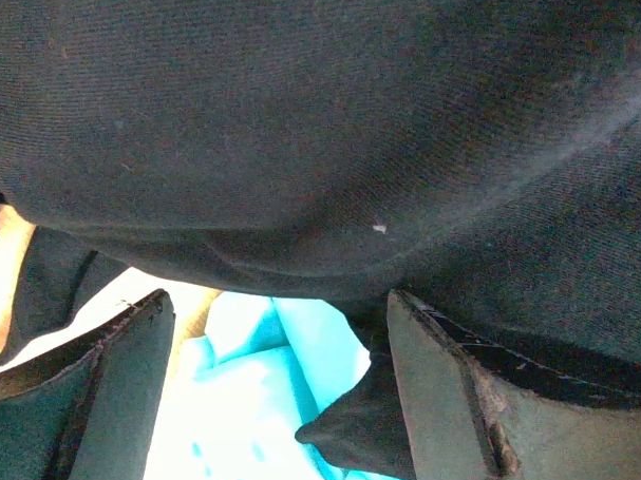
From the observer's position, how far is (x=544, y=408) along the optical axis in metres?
0.066

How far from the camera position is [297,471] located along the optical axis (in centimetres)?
20.6

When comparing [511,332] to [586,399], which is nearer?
[586,399]

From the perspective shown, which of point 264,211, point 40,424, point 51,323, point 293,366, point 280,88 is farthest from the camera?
point 293,366

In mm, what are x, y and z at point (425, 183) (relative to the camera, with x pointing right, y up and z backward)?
(19, 11, -86)

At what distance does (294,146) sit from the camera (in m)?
0.090

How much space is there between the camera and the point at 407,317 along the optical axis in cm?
12.6

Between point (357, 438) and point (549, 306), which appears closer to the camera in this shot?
point (549, 306)

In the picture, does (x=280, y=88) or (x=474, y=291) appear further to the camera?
(x=474, y=291)

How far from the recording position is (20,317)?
0.179m

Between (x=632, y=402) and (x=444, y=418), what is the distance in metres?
0.043

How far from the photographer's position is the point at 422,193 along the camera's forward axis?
8.7 centimetres

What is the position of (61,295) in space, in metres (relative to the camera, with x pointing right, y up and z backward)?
(-0.113, -0.024, -0.189)

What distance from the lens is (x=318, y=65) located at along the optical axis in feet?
0.258

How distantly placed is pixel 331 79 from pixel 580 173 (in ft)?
0.158

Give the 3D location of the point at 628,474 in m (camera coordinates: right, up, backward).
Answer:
(0.036, -0.027, -0.056)

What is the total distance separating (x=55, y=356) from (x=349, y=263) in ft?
0.214

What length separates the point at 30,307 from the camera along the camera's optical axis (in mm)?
181

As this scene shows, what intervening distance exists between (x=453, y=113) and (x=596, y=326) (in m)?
0.058

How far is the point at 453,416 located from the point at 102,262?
0.543 feet

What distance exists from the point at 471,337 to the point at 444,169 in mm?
45

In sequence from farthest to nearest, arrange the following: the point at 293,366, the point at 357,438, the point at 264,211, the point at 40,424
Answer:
the point at 293,366
the point at 357,438
the point at 264,211
the point at 40,424

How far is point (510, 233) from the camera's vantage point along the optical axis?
0.099 metres
